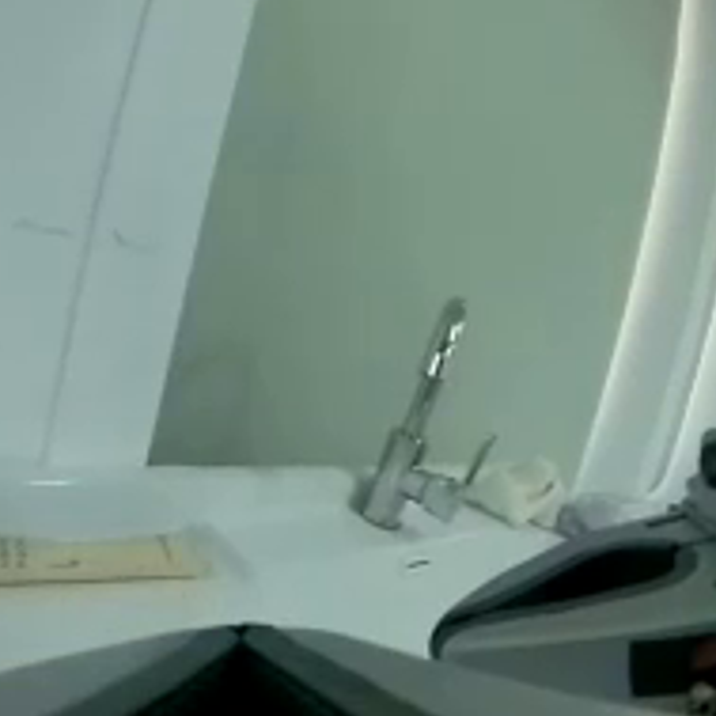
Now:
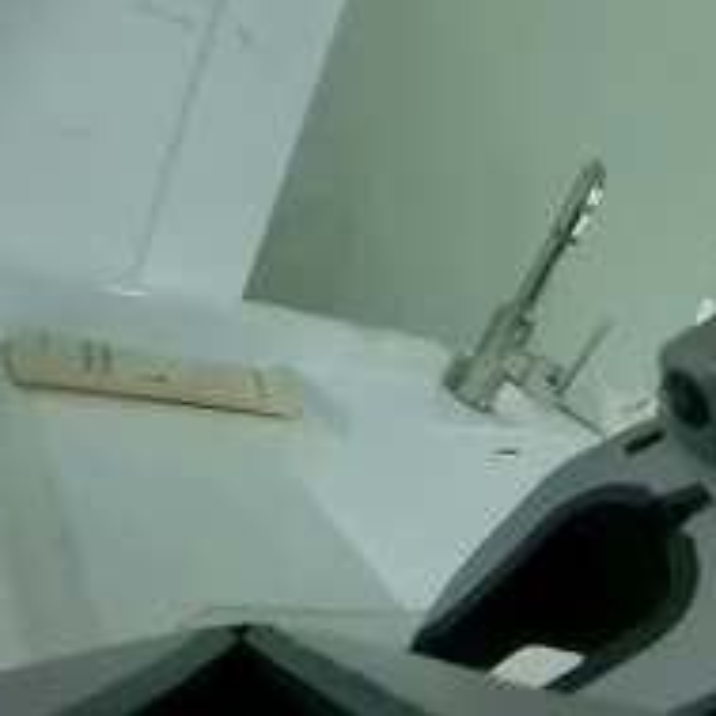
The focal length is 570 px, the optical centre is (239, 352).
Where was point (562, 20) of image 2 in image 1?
[429, 139]
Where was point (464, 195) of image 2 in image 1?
[356, 315]
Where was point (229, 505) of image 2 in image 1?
hidden
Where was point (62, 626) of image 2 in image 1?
out of view
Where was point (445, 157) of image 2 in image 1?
[333, 284]
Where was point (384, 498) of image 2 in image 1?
hidden
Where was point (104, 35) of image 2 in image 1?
out of view
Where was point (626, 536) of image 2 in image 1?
moved
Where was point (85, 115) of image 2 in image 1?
out of view
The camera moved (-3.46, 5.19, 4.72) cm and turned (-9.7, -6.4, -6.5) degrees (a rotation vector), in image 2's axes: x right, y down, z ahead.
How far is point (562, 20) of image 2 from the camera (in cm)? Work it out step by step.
Match in image 1: (429, 139)
Lens distortion: too large to triangulate
Depth by eye ≈ 70.8 cm
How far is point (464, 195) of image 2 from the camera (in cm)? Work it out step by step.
Match in image 1: (356, 315)
Lens distortion: too large to triangulate
Depth by eye ≈ 77.4 cm
